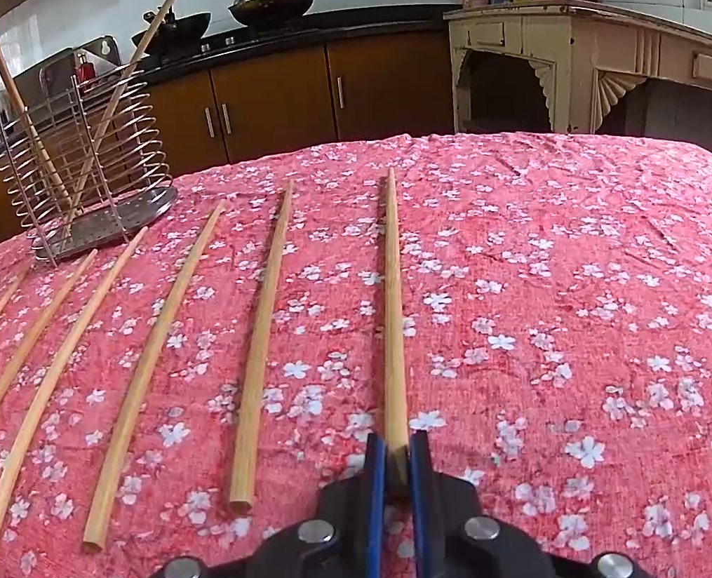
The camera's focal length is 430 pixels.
Compared with the spot at column 446, row 111, is the spot at column 589, row 191 closer to the camera? Return a boolean.
=> True
How far away does the spot at column 81, row 428 sit from the point where this was shot?
=> 0.144 meters.
Along the viewing direction, how far away is the spot at column 289, row 217?
=> 0.276 meters.
The spot at column 449, row 283 — depth?
=> 0.193 meters.
What's the distance from my viewpoint to the spot at column 486, row 300?
=> 0.179 meters.
